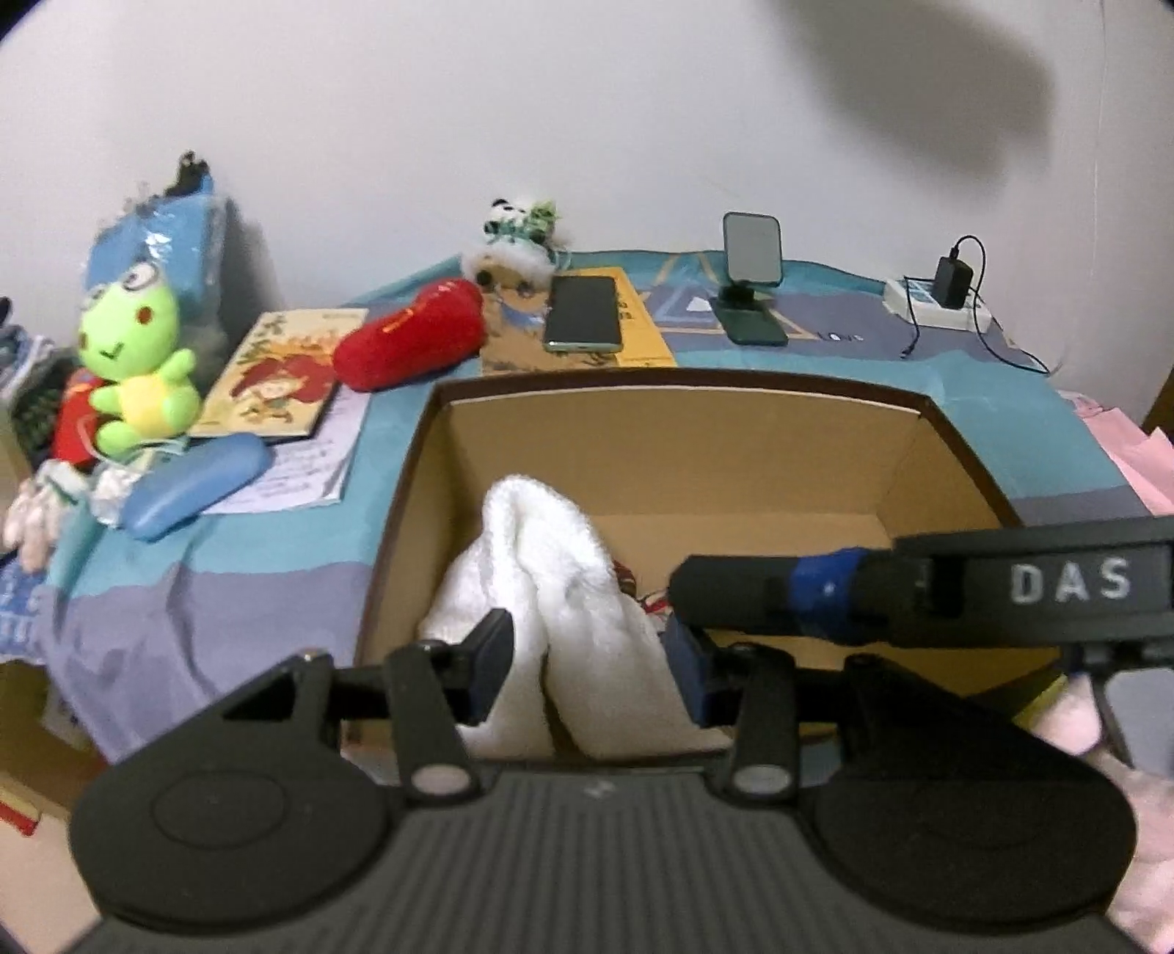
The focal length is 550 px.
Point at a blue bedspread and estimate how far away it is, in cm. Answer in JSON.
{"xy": [221, 588], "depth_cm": 31.2}
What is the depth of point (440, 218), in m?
0.57
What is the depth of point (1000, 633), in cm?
6.5
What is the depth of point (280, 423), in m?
0.42
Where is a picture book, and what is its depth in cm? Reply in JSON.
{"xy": [283, 375], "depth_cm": 45.7}
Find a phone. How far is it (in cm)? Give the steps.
Location: (584, 312)
Edges: (546, 314), (618, 315)
Apparent size = √((618 - 546)² + (315 - 314)²) = 72 px
Real size ≈ 7.3 cm
Depth = focal length · real size / apparent size = 550 · 7.3 / 72 = 55.8 cm
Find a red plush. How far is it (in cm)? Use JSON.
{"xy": [412, 338], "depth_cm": 45.6}
